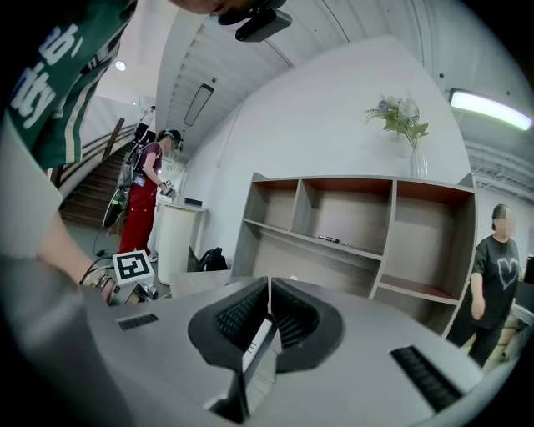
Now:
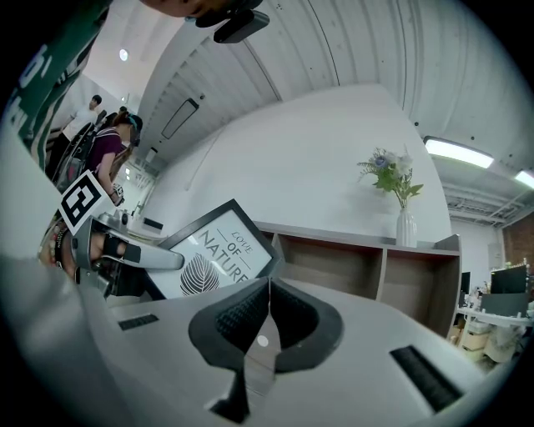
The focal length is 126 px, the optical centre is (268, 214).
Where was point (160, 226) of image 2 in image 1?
[200, 203]
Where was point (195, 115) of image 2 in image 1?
[212, 98]
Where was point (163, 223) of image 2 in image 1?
[201, 200]
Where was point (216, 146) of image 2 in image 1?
[238, 122]
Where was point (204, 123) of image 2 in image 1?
[222, 104]
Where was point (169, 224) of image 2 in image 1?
[207, 200]
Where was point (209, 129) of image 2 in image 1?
[228, 109]
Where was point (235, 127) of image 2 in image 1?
[253, 101]
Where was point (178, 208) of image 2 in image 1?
[214, 183]
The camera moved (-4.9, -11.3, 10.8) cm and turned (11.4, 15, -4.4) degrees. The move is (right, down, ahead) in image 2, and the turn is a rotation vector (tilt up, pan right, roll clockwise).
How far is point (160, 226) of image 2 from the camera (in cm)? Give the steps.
In image 1: (200, 203)
Lens distortion: too large to triangulate
Depth by eye ≈ 132.6 cm
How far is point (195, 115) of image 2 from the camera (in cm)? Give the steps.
In image 1: (212, 98)
Lens distortion: too large to triangulate
Depth by eye ≈ 166.8 cm
